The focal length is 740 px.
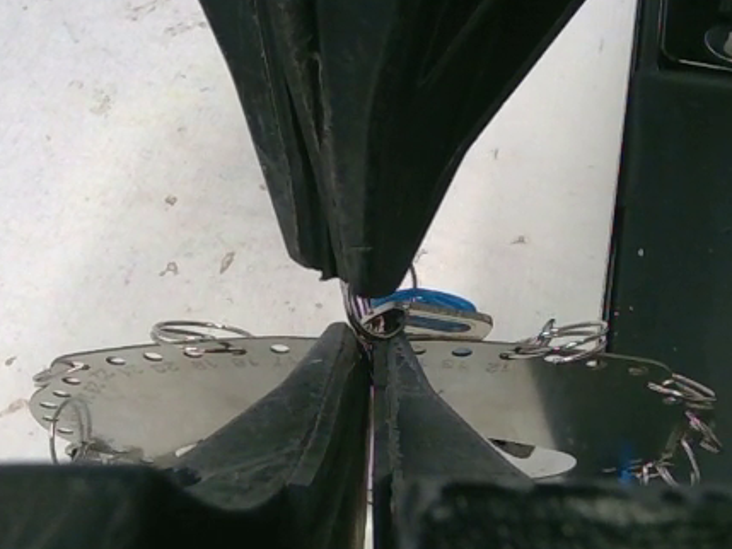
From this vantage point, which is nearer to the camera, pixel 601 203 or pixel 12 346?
pixel 12 346

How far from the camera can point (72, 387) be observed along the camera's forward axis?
17.1cm

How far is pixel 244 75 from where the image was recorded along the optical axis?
100mm

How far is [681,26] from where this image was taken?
0.378 metres

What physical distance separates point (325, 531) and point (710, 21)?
386 mm

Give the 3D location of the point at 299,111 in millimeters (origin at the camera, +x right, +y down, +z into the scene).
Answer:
(-9, -22, 97)

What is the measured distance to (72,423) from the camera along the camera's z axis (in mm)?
178

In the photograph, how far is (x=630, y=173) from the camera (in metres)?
0.333

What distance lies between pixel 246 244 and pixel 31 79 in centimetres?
16.2

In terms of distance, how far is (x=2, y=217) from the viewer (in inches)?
13.21

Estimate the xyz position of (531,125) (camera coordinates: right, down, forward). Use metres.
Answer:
(0.080, -0.072, 0.352)

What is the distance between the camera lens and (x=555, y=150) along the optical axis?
0.344 meters

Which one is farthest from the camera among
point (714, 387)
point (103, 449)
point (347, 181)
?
point (714, 387)

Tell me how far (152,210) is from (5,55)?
0.144 meters

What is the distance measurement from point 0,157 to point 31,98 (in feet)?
0.132

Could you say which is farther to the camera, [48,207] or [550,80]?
[550,80]

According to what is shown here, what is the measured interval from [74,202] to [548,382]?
0.830ft

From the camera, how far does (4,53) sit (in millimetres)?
395

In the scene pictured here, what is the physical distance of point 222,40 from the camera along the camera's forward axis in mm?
97

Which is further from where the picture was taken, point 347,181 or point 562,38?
point 562,38

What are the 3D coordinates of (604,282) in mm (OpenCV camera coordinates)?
(100, 3, 304)

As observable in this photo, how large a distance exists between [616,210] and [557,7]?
23.5cm

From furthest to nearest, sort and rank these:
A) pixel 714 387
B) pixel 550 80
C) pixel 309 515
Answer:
pixel 550 80 > pixel 714 387 > pixel 309 515
